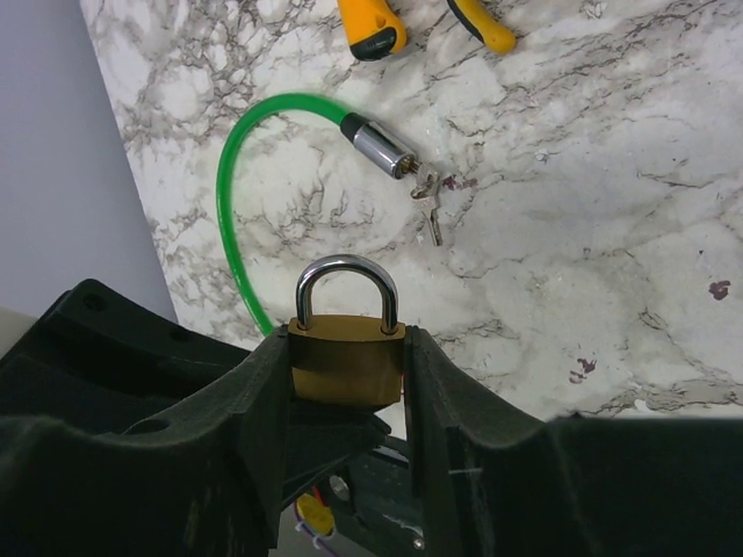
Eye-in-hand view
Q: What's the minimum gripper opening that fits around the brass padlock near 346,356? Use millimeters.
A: Looks like 36 millimeters.
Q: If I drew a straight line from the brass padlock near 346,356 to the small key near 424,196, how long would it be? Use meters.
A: The distance is about 0.183 meters.
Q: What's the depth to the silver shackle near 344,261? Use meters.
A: Roughly 0.126 meters.
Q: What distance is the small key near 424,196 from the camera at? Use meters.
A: 0.298 meters, roughly.
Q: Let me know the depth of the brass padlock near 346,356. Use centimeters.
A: 13.8 centimeters, roughly.
